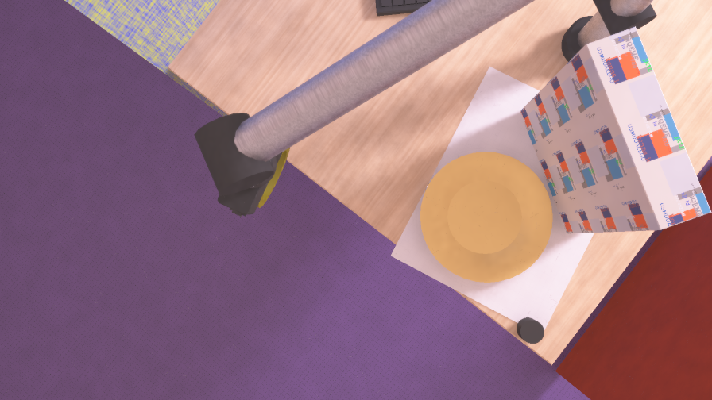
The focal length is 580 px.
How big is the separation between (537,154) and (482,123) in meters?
0.099

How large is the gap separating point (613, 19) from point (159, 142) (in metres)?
1.457

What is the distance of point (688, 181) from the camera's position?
0.593m

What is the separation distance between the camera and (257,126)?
0.539 metres

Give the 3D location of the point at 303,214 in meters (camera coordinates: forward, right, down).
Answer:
(1.806, -0.164, 0.046)

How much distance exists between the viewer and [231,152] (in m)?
0.547

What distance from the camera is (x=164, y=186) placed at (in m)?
1.840

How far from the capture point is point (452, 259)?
90.6cm

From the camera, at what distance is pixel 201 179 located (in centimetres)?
183.4

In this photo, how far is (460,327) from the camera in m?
1.752

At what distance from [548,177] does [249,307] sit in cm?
115.4

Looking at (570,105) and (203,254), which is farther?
(203,254)

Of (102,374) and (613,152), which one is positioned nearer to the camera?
(613,152)

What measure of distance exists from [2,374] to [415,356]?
4.263ft

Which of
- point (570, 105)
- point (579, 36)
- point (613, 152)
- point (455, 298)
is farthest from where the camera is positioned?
point (455, 298)

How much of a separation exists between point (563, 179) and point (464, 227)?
0.167 meters

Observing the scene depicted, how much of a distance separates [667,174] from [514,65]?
1.297 feet

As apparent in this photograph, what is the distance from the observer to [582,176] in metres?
0.757

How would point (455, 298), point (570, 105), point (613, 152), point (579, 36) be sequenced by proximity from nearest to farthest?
point (613, 152)
point (570, 105)
point (579, 36)
point (455, 298)

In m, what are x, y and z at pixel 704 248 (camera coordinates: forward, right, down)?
(1.429, 0.857, 0.120)

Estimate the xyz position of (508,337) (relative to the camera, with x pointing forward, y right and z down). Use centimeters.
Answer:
(174.1, 45.8, 41.3)

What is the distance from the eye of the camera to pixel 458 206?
3.020 feet

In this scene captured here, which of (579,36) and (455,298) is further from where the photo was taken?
(455,298)
